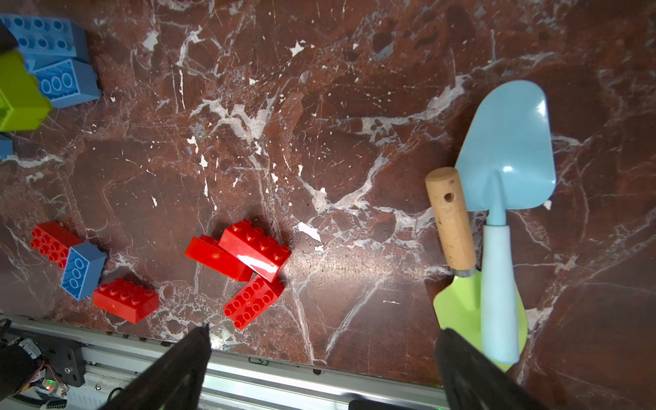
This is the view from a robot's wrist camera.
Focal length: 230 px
Q: Looking at this image, which object is farther from the gripper's fingertips: the red bricks seen at (254,248) or the blue trowel seen at (504,152)?
A: The blue trowel
Q: Which direction, right or left, would a robot push the red bricks seen at (254,248) to get it to the green trowel seen at (461,308)?
A: Right
Q: With respect to the blue trowel seen at (504,152), does the green trowel seen at (461,308) appear down or up in the frame?
A: Down
